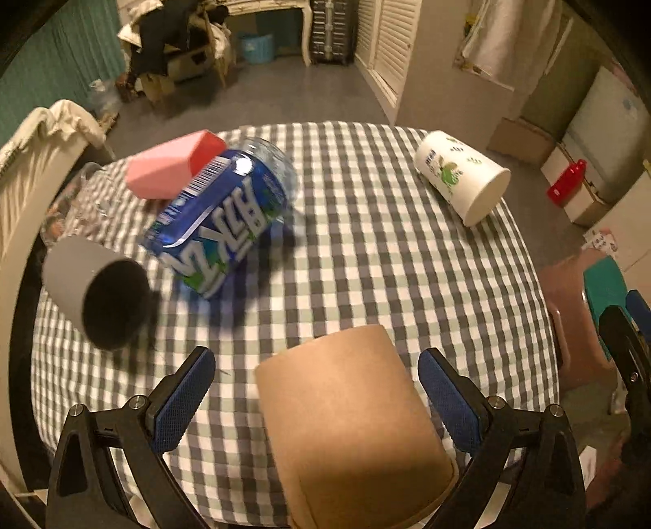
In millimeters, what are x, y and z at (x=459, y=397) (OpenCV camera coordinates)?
(51, 42, 71)

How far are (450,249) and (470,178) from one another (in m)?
0.068

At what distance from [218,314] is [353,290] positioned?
10.3 centimetres

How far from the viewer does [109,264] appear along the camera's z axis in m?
0.123

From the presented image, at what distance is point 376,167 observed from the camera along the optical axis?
0.791 feet

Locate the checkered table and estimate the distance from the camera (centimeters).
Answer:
(365, 264), 19.5 centimeters

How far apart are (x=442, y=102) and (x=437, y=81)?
0.130 m

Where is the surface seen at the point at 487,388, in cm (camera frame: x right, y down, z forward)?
(13.7, 8.8, 15.1)

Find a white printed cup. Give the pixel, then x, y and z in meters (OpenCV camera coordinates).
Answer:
(464, 179), at (0.126, -0.084, 0.174)

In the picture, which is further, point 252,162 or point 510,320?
point 510,320

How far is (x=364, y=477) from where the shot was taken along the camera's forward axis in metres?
0.069

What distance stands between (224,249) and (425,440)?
14.6cm

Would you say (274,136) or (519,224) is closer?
(274,136)

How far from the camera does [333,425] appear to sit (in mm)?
82

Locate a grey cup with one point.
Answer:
[89,289]

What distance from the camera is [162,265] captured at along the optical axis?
19.1 centimetres

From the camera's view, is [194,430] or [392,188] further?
[392,188]

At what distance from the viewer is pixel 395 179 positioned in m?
0.235

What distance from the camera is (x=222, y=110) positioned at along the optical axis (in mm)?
1228

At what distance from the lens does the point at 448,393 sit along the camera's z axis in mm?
79

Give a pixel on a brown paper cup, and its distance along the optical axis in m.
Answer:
(346, 423), 0.081 m
